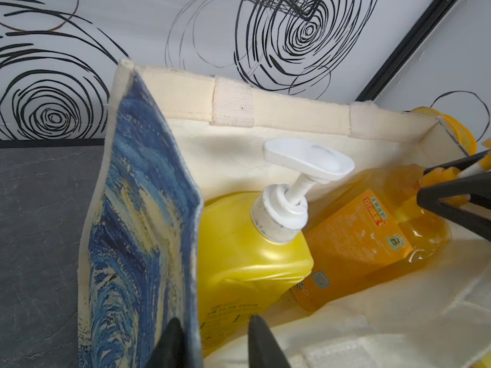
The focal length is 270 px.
Q: Give the lateral move that would center the gripper on the amber pump bottle near (361, 238).
A. right 15 cm B. left 15 cm
A: A
Q: how far forward must the claw go to be level with the amber pump bottle near (361, 238)
A. 15 cm B. 46 cm C. 26 cm
A: A
